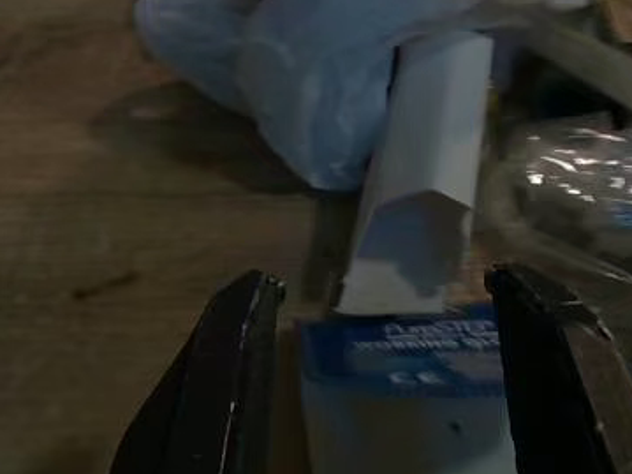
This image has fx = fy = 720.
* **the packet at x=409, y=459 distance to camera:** 6in
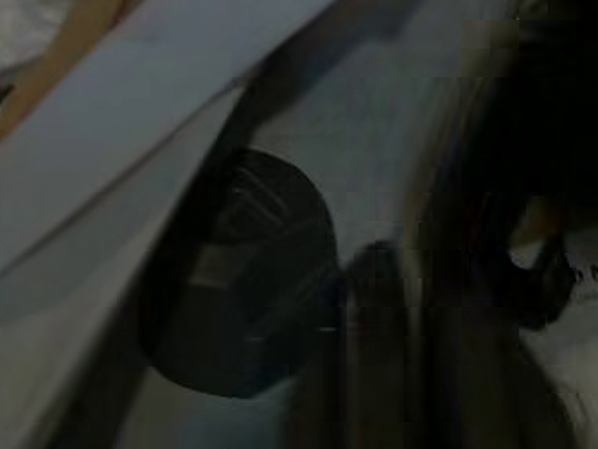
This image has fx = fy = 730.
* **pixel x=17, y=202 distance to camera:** 4in
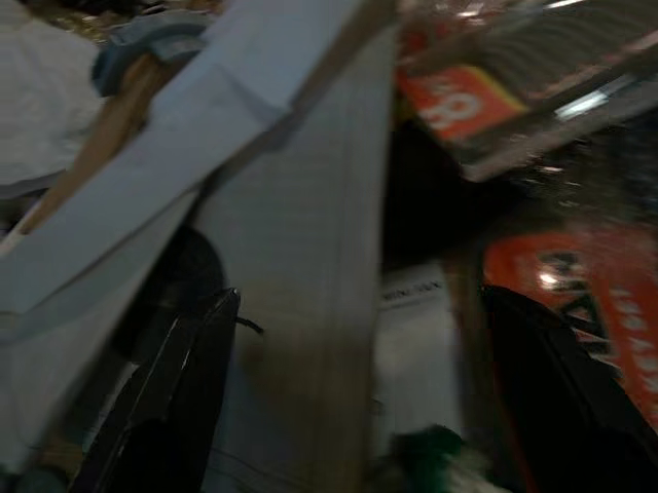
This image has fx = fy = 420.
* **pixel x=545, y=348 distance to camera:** 3in
